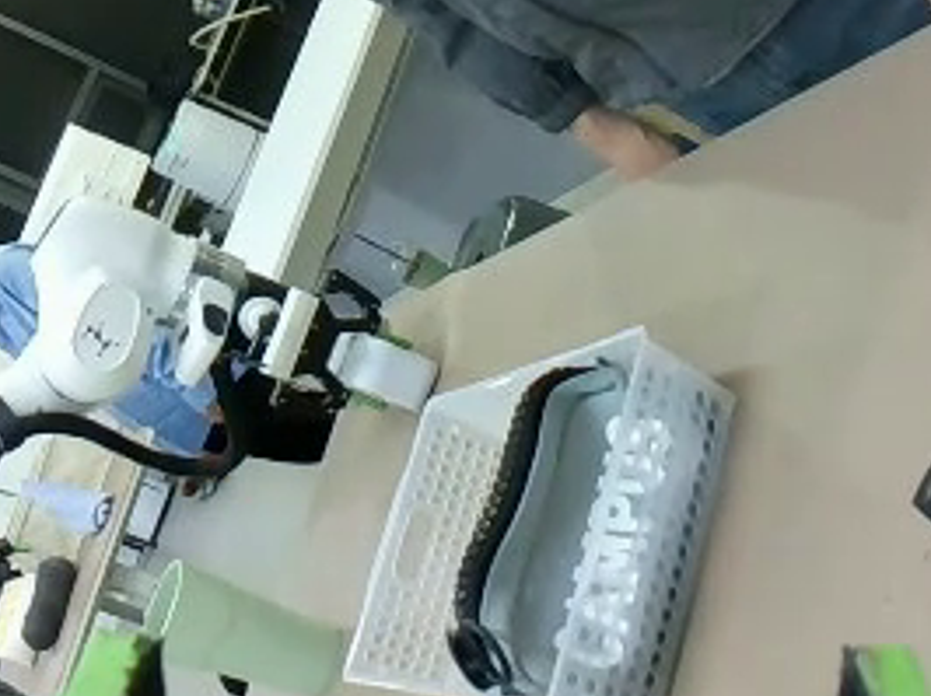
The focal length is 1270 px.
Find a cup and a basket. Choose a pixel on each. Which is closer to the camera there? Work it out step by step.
Cup: at (222, 627), depth ≈ 99.5 cm
Basket: at (624, 568), depth ≈ 65.0 cm
Depths: 65.0 < 99.5
Closer: basket
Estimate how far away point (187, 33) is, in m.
5.513
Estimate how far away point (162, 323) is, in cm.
111.5
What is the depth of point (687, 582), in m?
0.655
